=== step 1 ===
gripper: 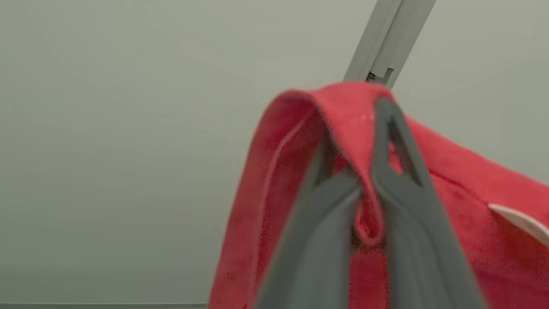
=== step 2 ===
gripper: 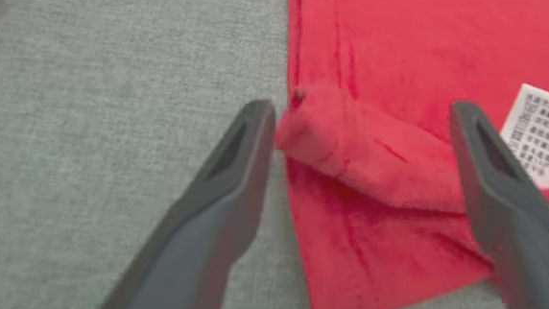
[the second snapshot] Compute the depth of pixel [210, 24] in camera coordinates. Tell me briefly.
7.1 inches from the camera.
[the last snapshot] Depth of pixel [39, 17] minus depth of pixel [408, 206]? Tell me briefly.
by 1.4 inches
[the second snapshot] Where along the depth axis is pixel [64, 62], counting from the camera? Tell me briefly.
Maybe 6.6 inches.
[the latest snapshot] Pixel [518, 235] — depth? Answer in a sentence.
That's 2.7 inches.
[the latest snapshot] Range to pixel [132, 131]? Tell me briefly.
Somewhere near 6.2 inches.
